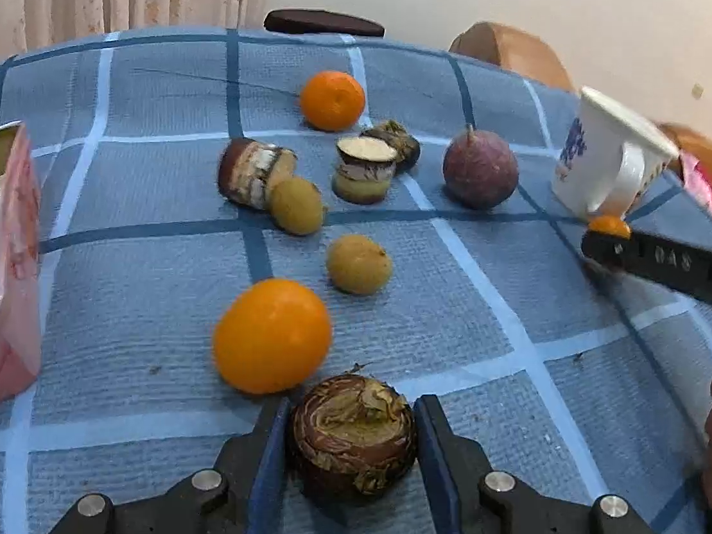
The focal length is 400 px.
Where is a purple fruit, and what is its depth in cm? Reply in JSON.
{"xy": [480, 169], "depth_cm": 21.8}
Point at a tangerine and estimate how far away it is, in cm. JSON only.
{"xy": [332, 100], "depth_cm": 25.8}
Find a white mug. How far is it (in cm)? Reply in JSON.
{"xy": [612, 161], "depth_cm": 23.3}
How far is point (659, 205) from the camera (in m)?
0.29
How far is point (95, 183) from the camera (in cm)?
19.0
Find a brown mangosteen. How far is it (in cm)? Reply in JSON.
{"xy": [353, 443], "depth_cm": 10.1}
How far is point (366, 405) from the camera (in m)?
0.10
